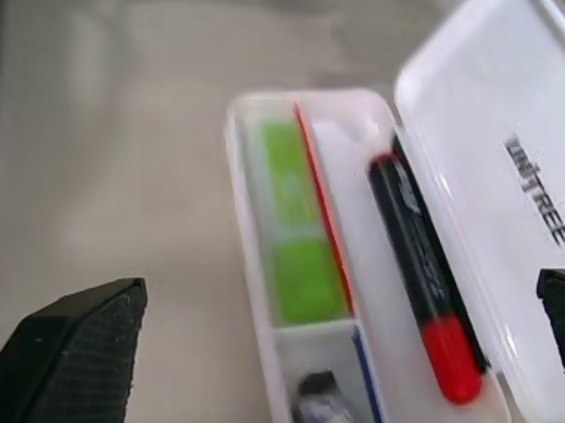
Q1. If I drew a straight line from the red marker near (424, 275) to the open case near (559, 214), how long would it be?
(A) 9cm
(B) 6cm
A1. B

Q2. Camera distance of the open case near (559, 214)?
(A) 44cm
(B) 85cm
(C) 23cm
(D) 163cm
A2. C

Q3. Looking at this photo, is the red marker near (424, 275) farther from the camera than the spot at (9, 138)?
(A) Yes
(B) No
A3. B

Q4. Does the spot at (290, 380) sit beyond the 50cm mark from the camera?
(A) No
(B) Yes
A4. A

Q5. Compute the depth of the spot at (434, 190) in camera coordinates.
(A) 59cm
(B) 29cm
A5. B

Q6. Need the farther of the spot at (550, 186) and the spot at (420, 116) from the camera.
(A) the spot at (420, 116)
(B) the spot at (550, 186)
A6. A

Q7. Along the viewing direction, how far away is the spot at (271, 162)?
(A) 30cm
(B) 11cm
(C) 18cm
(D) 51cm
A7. A

